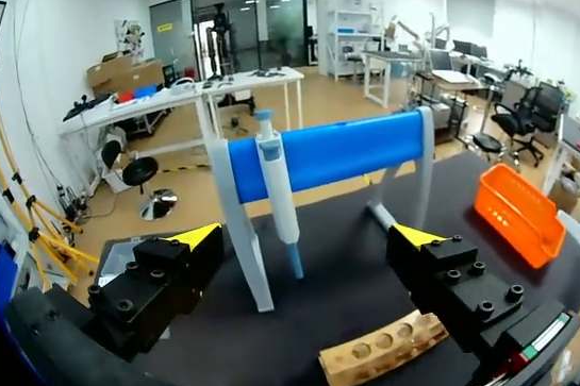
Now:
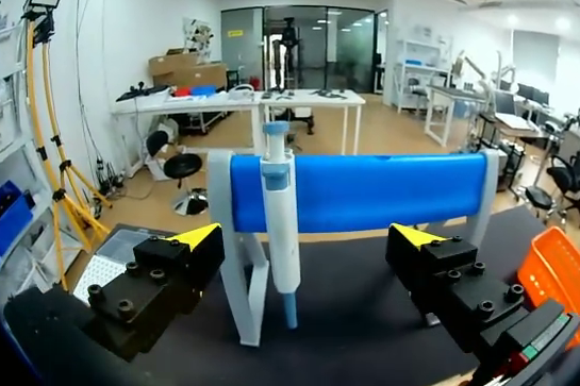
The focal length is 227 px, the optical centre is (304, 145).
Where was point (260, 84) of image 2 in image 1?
[195, 74]
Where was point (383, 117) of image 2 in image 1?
[321, 87]
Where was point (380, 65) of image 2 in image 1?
[312, 37]
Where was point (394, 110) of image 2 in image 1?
[331, 78]
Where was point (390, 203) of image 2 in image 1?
[352, 157]
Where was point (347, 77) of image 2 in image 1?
[281, 53]
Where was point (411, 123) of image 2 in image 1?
[350, 89]
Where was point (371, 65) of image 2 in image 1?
[304, 38]
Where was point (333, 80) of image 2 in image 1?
[267, 58]
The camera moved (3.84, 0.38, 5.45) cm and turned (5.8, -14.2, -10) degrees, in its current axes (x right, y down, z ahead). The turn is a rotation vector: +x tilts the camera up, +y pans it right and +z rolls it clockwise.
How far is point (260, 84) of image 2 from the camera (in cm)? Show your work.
Same point in image 1: (195, 74)
Lens distortion: too large to triangulate
Estimated depth ≈ 556.8 cm
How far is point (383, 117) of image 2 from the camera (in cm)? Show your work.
Same point in image 1: (321, 87)
Lens distortion: small
With the camera's turn undone = (321, 87) rotated by (-5.8, 14.2, 10) degrees = (387, 117)
Parallax in x = 387 − 383 = 4 px, too small to triangulate
Estimated depth ≈ 383.9 cm
